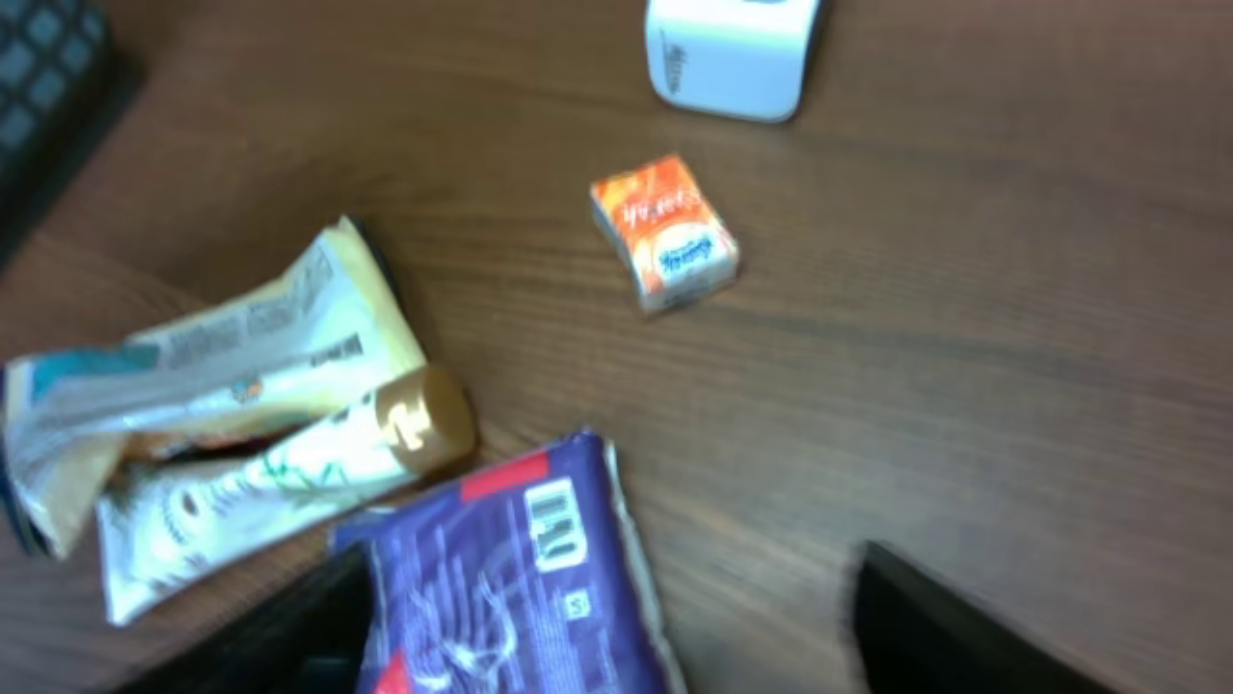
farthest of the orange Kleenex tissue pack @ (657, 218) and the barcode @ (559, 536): The orange Kleenex tissue pack
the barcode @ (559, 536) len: 0.033 m
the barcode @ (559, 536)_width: 0.019 m
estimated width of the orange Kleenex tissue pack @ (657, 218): 0.050 m
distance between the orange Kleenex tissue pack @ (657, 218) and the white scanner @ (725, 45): 0.103 m
